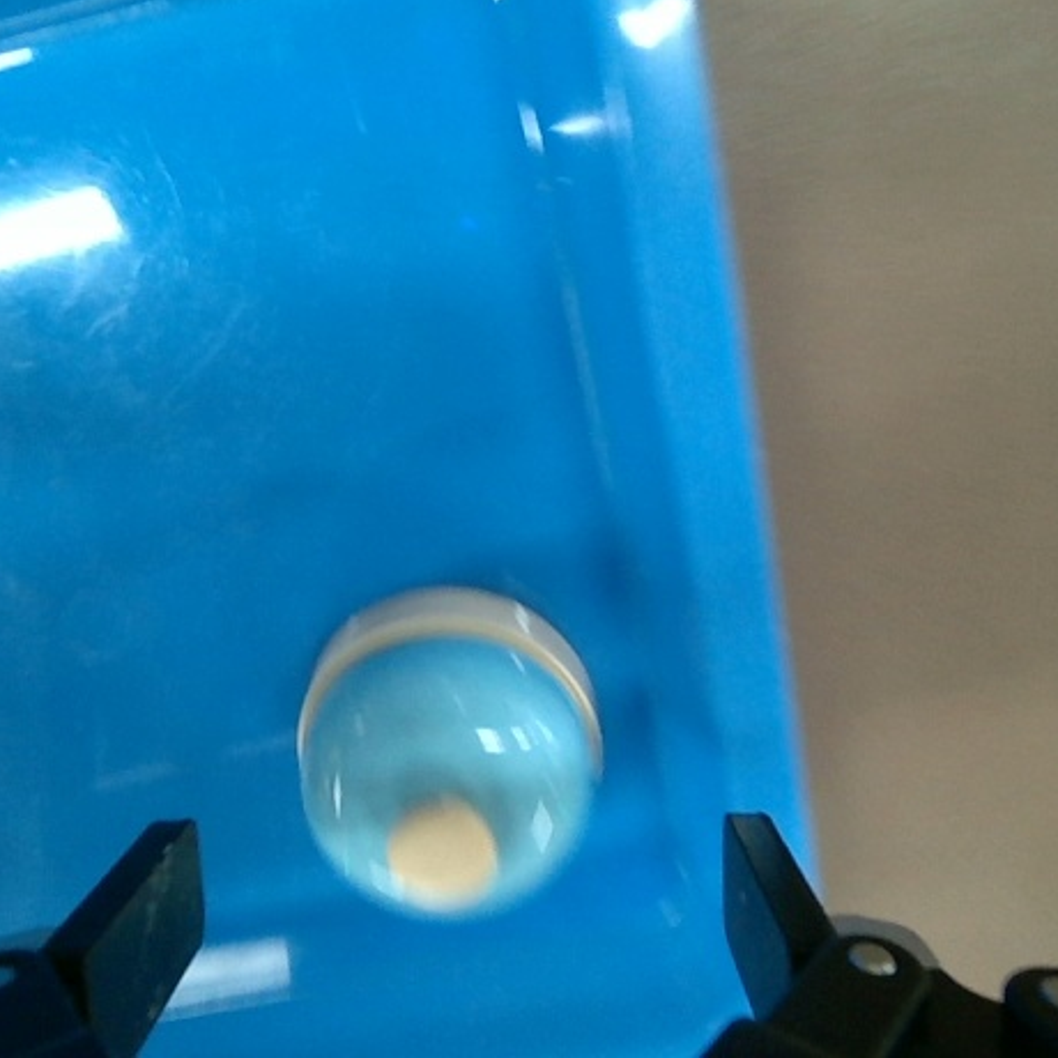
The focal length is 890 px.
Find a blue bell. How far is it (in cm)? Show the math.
Position in the image: (451, 748)
Edge pixels: (449, 587), (449, 916)
Span in pixels = 916 − 587 = 329 px
True span ≈ 6.3 cm
Distance from the camera = focal length × true span / span in pixels = 890 × 6.3 / 329 = 17.0 cm
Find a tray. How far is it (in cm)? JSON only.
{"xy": [656, 302], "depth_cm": 14.2}
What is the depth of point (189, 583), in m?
0.189
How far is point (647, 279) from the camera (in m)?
0.140
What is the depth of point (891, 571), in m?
0.194
